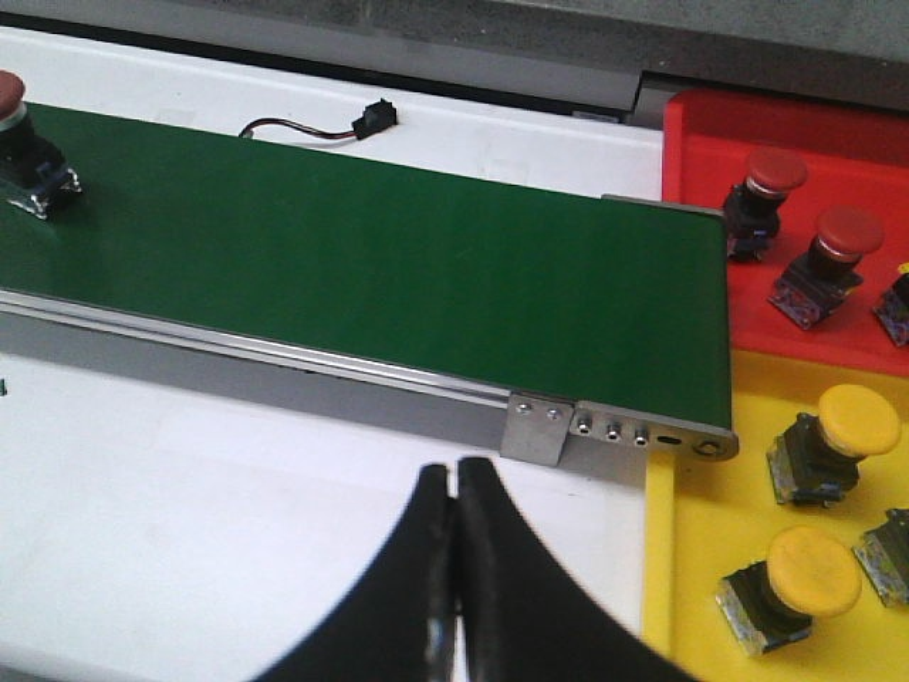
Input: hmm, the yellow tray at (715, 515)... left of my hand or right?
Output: Right
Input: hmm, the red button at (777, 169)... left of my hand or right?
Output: Right
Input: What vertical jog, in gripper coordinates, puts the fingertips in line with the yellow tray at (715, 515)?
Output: Down: 16.4 centimetres
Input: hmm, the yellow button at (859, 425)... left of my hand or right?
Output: Right
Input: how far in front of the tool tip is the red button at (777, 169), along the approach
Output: 35.4 centimetres
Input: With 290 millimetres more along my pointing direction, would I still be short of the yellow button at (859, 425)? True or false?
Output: False
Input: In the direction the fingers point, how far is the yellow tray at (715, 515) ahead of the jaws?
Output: 23.0 centimetres
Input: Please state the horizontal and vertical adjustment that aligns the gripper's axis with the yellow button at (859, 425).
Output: Right: 19.2 centimetres and down: 9.3 centimetres
